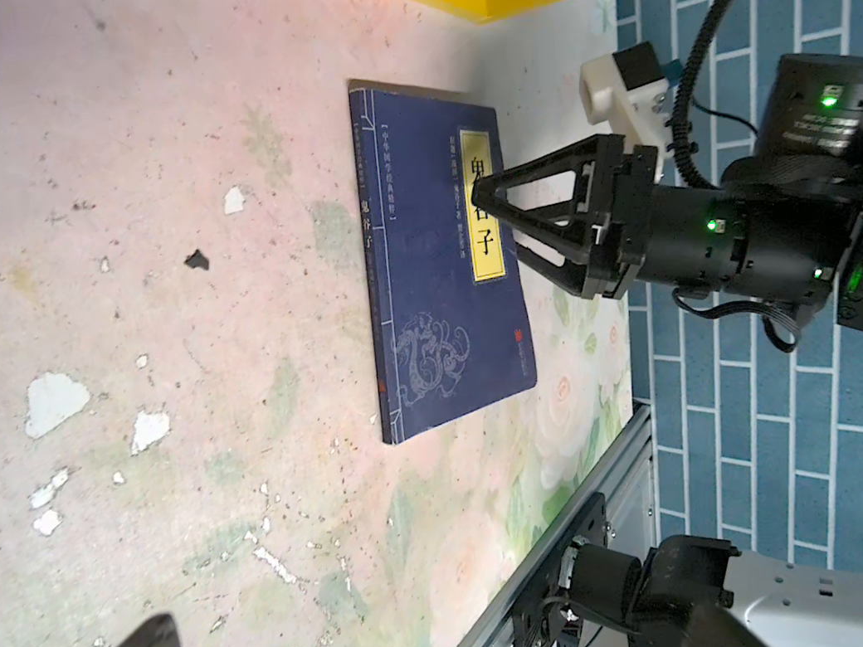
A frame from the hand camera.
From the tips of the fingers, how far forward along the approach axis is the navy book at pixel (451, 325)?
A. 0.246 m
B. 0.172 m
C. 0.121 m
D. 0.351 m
A
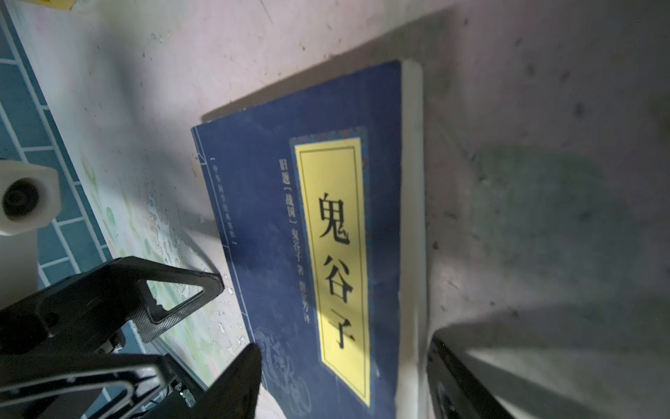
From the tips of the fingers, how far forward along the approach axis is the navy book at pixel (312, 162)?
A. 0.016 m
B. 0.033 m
A
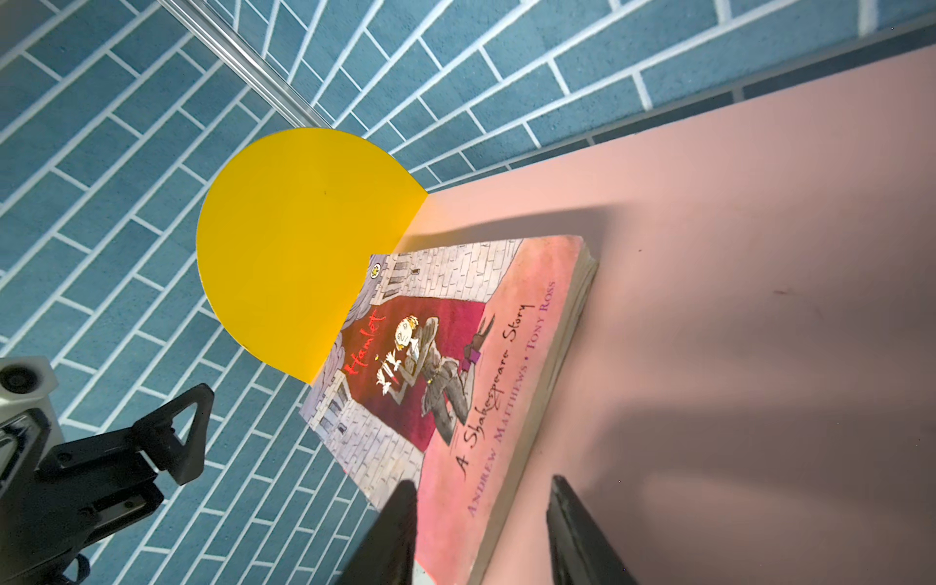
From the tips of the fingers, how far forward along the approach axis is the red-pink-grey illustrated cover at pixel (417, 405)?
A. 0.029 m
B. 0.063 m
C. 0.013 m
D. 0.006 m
B
